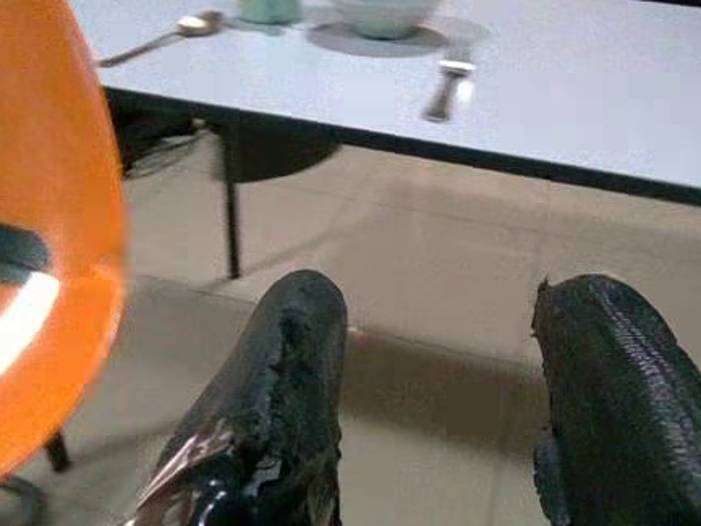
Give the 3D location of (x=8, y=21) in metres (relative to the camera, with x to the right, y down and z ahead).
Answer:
(-0.117, -0.083, 0.233)

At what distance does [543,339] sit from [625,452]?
31 millimetres

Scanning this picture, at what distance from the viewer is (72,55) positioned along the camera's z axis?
242 mm

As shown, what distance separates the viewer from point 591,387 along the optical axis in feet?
0.247

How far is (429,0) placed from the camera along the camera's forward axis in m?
0.677

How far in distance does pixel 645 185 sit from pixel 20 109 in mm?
377

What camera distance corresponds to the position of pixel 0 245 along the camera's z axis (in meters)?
0.222

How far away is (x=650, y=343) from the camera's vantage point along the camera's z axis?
2.86 inches

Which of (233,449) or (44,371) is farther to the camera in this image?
(44,371)

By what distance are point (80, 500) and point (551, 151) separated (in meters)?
0.837

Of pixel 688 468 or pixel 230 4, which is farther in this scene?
pixel 230 4

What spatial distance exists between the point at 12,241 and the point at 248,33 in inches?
21.76

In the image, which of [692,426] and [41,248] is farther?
[41,248]

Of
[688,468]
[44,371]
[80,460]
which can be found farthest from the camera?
[80,460]

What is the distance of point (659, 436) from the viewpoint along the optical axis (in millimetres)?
62

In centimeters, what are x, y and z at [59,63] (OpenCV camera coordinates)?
(-10.3, -7.1, 24.1)

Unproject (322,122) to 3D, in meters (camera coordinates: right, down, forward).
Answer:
(-0.020, -0.108, 0.507)

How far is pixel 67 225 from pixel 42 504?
2.887ft

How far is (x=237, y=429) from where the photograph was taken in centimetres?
6.3

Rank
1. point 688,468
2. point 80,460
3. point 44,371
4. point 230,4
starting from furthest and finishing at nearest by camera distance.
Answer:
point 80,460
point 230,4
point 44,371
point 688,468

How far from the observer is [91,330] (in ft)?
0.734

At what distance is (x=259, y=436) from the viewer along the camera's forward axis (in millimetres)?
63

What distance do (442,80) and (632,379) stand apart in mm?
564
